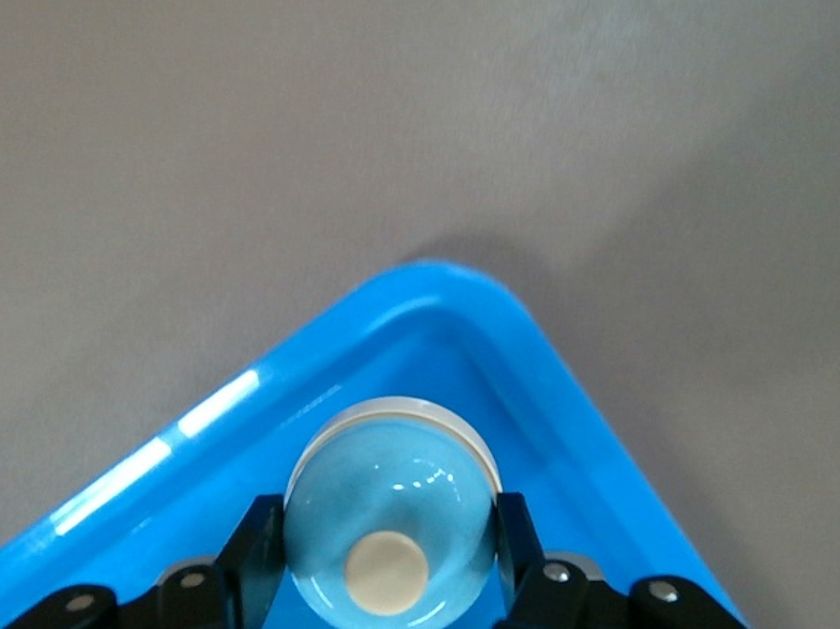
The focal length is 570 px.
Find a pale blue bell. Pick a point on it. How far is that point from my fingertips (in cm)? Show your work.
Where the fingertips would meet: at (388, 518), depth ≈ 16.4 cm
Pale blue bell: at (389, 523), depth ≈ 13.5 cm
Forward = object depth - fingertip depth = 13.5 - 16.4 = -2.9 cm
Right of the fingertips ≈ 0.2 cm
Down from the fingertips ≈ -0.9 cm
Distance = √(forward² + right² + down²) = √((-2.9)² + 0.2² + (-0.9)²) = 3.0 cm
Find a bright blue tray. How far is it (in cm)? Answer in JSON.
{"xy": [539, 362], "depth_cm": 17.6}
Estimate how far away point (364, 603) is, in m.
0.13
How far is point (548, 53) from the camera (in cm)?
19.5
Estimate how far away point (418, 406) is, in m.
0.16
